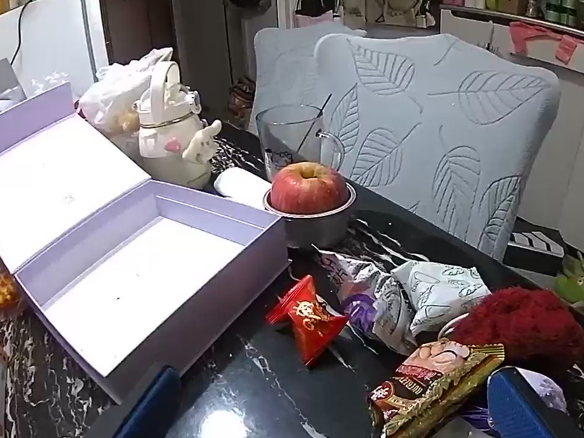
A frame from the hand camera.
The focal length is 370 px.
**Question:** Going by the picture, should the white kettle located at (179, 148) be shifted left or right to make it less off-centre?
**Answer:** right

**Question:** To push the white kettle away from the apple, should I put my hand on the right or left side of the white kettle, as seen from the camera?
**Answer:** right

